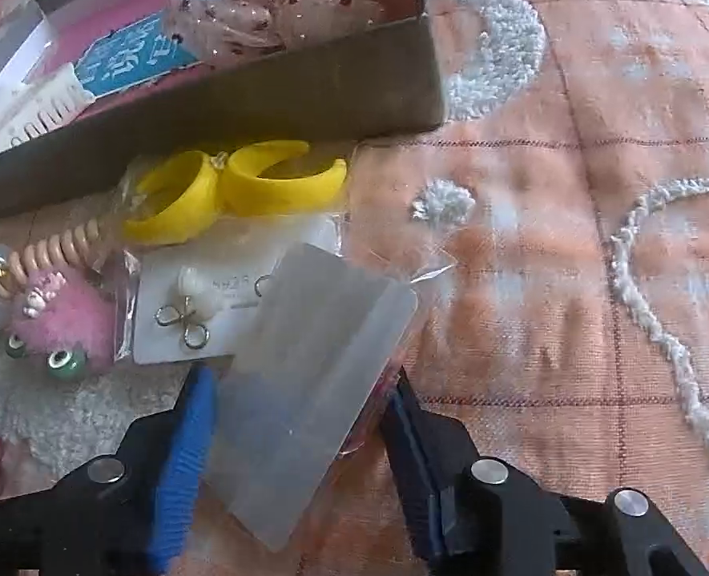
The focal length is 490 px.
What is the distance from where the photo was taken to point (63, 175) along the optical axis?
172mm

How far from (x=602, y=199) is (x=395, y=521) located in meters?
0.103

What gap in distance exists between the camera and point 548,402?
110mm

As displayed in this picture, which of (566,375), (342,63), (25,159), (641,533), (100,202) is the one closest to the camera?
(641,533)

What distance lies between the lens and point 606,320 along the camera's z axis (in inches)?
4.51

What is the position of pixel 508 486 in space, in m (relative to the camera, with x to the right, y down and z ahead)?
(0.026, 0.033, 0.075)

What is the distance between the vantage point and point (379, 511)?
0.357 feet

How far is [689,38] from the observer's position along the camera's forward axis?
0.480 feet

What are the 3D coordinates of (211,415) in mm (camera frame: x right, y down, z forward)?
(-33, 31, 111)

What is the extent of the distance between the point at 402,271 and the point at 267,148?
0.196 ft

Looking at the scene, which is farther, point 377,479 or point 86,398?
point 86,398

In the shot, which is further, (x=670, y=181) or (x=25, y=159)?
(x=25, y=159)

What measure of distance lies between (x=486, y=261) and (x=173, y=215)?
89 mm

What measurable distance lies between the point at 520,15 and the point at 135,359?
19.2cm

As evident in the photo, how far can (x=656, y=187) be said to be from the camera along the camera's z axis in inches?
4.98

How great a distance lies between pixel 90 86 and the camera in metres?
0.233

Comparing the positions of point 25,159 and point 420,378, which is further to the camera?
point 25,159

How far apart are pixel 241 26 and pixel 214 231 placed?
82 mm

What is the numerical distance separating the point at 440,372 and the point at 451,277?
0.087 ft

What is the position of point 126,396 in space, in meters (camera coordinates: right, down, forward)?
(-0.071, 0.036, 0.141)

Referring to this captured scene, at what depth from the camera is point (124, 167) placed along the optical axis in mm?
170

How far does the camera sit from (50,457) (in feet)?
0.445

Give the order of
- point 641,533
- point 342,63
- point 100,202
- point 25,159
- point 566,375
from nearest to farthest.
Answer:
point 641,533 < point 566,375 < point 342,63 < point 25,159 < point 100,202
